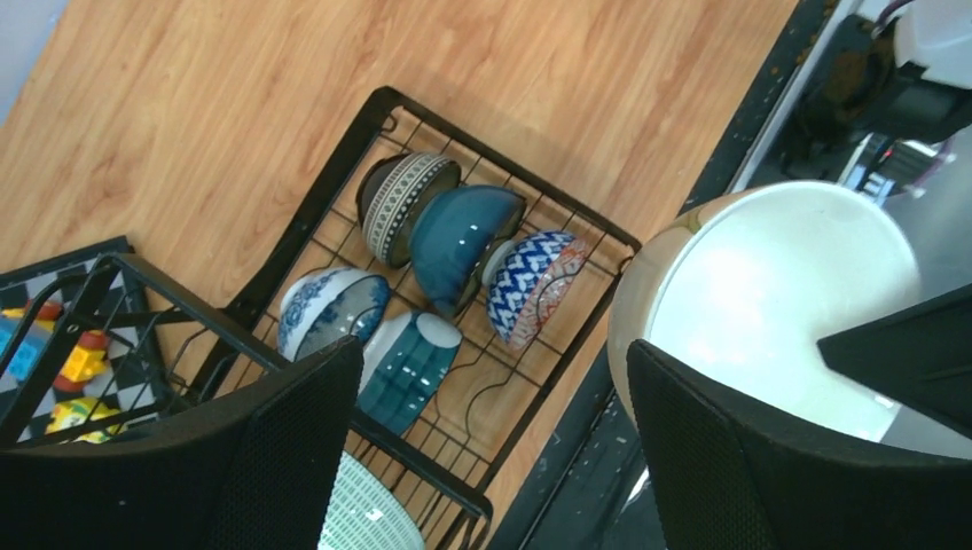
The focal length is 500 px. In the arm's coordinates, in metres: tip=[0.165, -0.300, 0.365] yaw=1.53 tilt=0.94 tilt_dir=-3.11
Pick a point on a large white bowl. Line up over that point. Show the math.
Large white bowl: at (781, 266)
Where the gripper would land: (526, 323)
Offset right in the picture ≈ 0.111 m
Offset up in the picture ≈ 0.030 m
Picture right, in the arm's axes = (cos(yaw), sin(yaw)) = (cos(1.53), sin(1.53)) = (0.041, 0.999)
Picture up, in the arm's axes = (-sin(yaw), cos(yaw)) = (-0.999, 0.041)
Move = offset right · picture right + offset up · picture up = 0.111 · (0.041, 0.999) + 0.030 · (-0.999, 0.041) = (-0.025, 0.112) m
Target = tip + move = (0.165, -0.300) + (-0.025, 0.112) = (0.140, -0.188) m
Length of the move = √((-0.025)² + 0.112²) = 0.115 m
Lined up to begin with (within 0.02 m)? 0.115 ≥ 0.02, so no
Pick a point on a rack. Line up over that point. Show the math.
Rack: at (487, 372)
Where the gripper would land: (526, 323)
Offset right in the picture ≈ -0.042 m
Offset up in the picture ≈ -0.054 m
Picture right, in the arm's axes = (cos(yaw), sin(yaw)) = (cos(1.53), sin(1.53)) = (0.041, 0.999)
Picture up, in the arm's axes = (-sin(yaw), cos(yaw)) = (-0.999, 0.041)
Move = offset right · picture right + offset up · picture up = -0.042 · (0.041, 0.999) + (-0.054) · (-0.999, 0.041) = (0.052, -0.044) m
Target = tip + move = (0.165, -0.300) + (0.052, -0.044) = (0.217, -0.344) m
Length of the move = √(0.052² + (-0.044)²) = 0.068 m
Lined up to begin with (within 0.02 m)? 0.068 ≥ 0.02, so no
